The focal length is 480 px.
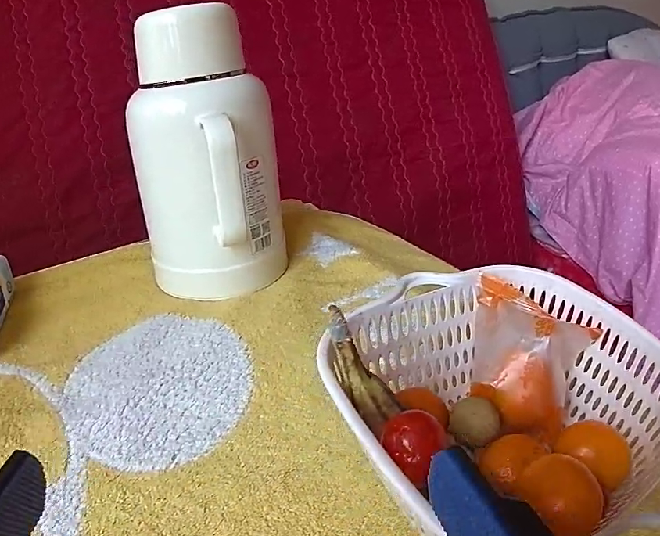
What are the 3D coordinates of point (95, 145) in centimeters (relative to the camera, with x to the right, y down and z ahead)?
(-41.6, -23.5, 78.5)

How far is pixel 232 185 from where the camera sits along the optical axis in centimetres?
33.1

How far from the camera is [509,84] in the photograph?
1.356 meters

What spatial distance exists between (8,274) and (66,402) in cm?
20.1

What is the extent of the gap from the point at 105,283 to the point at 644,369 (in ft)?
1.434

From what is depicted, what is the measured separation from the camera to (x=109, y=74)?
775 mm

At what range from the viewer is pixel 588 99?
1270 mm

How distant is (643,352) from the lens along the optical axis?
0.213 metres

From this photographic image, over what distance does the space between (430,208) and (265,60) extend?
474 mm

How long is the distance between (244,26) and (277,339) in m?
0.761

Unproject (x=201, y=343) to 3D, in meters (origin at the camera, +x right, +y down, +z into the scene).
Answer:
(-0.091, 0.053, 0.332)

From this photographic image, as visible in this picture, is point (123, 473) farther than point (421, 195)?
No

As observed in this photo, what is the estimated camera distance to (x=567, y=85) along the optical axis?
134.2cm

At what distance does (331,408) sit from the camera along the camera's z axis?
277mm

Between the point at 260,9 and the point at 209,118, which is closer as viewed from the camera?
the point at 209,118

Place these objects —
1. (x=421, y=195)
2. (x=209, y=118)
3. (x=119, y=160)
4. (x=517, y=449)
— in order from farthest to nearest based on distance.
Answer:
(x=421, y=195)
(x=119, y=160)
(x=209, y=118)
(x=517, y=449)

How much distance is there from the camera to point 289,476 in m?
0.231

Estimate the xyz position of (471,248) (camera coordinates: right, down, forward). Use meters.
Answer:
(0.343, -0.051, 1.126)

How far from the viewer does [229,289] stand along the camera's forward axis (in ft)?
1.300

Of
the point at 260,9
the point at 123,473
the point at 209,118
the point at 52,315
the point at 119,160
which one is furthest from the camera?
the point at 260,9

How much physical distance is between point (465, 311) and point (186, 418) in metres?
0.178

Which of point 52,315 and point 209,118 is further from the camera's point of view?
point 52,315

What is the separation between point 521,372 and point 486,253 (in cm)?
96.6
